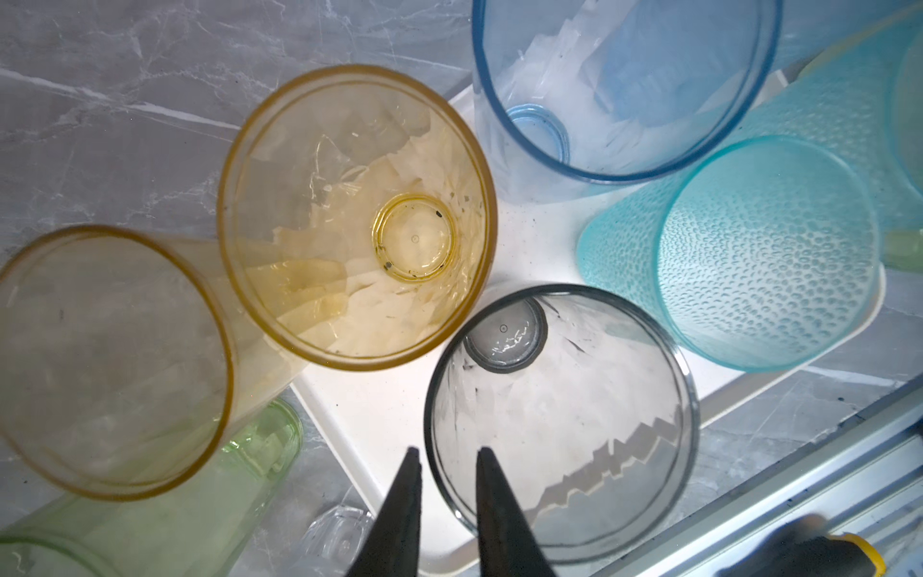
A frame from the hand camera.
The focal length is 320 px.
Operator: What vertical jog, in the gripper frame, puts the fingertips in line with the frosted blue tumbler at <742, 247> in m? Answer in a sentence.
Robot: To bring the jaws onto the frosted blue tumbler at <742, 247> vertically in the wrist view, the gripper should travel 0.028 meters up.
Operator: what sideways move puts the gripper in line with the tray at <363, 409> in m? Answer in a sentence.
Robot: The arm's lateral step to align the jaws with the tray is 0.063 meters to the left.
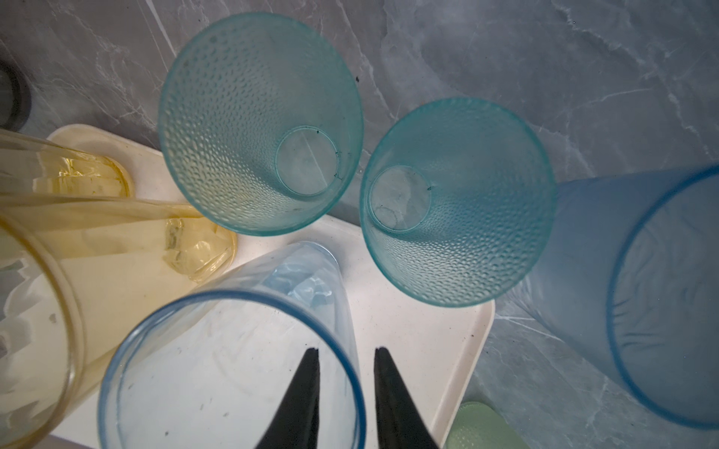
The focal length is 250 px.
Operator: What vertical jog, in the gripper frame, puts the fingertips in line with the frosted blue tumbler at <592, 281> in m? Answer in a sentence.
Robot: To bring the jaws onto the frosted blue tumbler at <592, 281> vertically in the wrist view, the gripper should travel 0.032 meters up.
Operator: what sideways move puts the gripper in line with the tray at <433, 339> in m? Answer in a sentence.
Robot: The arm's lateral step to align the jaws with the tray is 0.074 meters to the right.
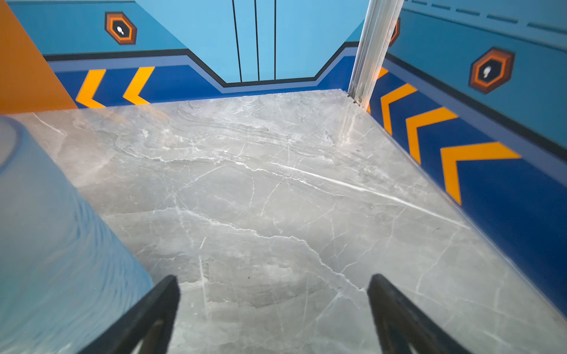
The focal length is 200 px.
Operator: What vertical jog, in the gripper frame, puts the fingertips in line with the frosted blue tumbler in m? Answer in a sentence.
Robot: To bring the jaws onto the frosted blue tumbler vertically in the wrist view, the gripper should travel 0.007 meters up.
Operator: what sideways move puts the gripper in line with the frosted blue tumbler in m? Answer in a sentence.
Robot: The arm's lateral step to align the jaws with the frosted blue tumbler is 0.089 meters to the left.
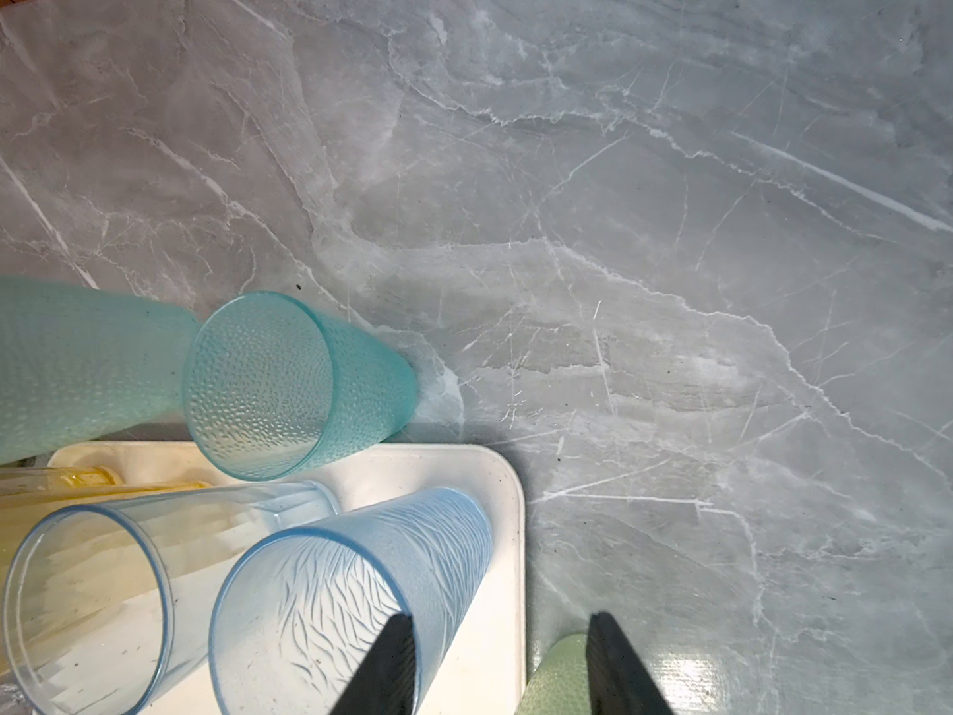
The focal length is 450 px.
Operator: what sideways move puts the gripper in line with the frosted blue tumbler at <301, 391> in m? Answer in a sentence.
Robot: The arm's lateral step to align the jaws with the frosted blue tumbler at <301, 391> is 0.088 meters to the left.
